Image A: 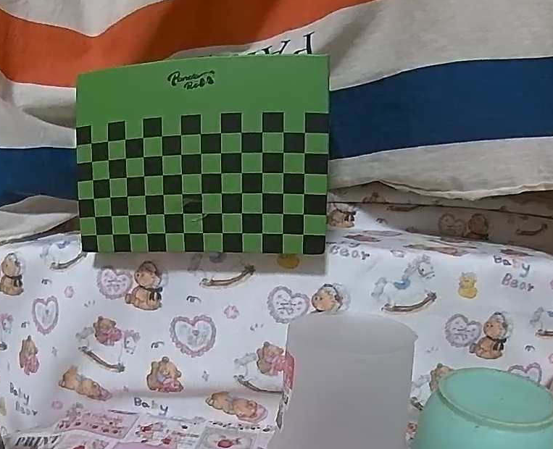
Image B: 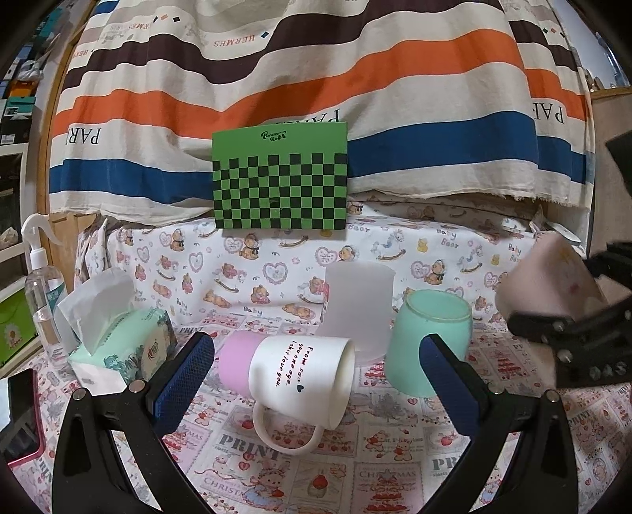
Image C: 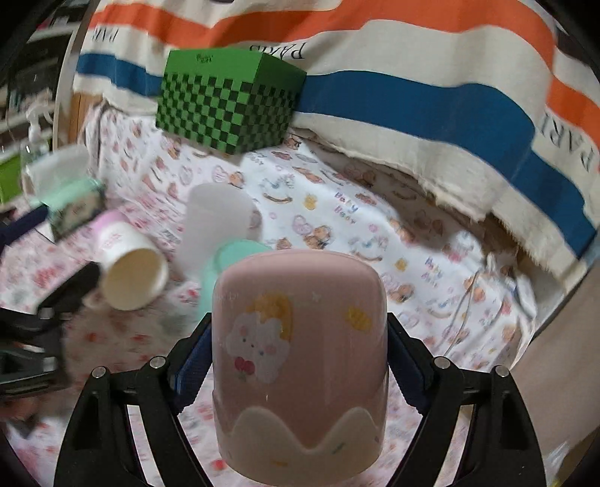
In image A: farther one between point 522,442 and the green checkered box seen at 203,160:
The green checkered box seen at 203,160
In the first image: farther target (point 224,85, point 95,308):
Point 95,308
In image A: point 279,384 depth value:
31.3 centimetres
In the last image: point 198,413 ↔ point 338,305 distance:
17.8 centimetres
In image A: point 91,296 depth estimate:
32.0 centimetres
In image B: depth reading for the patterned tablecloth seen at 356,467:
13.6 centimetres
